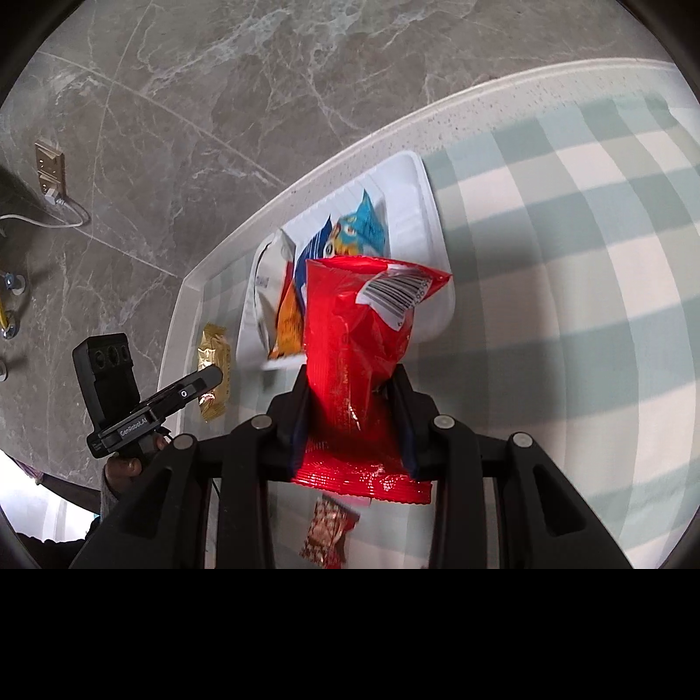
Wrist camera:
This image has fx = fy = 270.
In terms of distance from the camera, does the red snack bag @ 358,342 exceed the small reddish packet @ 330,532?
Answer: No
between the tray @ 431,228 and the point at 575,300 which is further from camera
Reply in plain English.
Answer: The more distant is the tray @ 431,228.
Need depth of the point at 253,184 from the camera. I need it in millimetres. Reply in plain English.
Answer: I'd say 326 millimetres.
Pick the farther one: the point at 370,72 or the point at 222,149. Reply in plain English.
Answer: The point at 222,149 lies farther out.
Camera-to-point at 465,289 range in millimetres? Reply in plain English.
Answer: 190 millimetres.
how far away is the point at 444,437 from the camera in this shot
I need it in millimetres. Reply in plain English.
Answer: 68 millimetres.
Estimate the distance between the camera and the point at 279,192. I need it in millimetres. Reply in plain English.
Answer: Depth: 341 millimetres.
